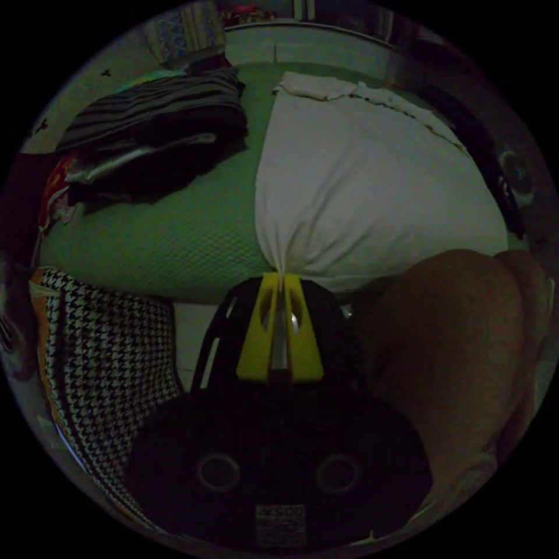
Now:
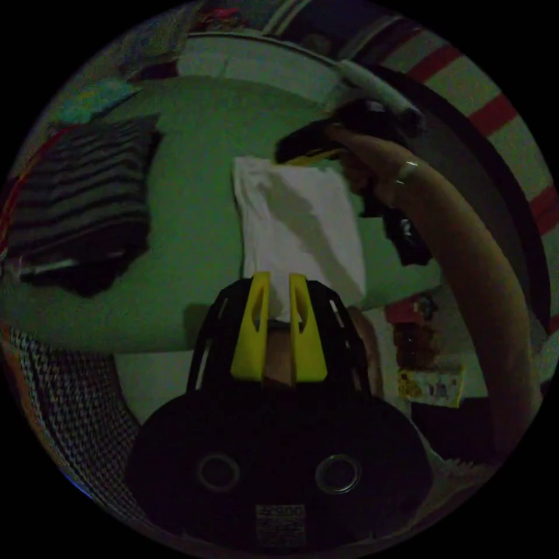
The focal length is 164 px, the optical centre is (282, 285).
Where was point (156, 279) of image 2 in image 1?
[260, 175]
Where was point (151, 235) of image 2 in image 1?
[252, 139]
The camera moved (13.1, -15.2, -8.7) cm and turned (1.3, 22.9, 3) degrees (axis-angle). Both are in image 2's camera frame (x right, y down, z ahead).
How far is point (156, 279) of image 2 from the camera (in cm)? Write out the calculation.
Same point in image 1: (260, 175)
Lens distortion: too large to triangulate
Estimated depth ≈ 28.0 cm
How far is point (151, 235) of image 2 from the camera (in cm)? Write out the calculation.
Same point in image 1: (252, 139)
Lens distortion: too large to triangulate
Estimated depth ≈ 28.1 cm
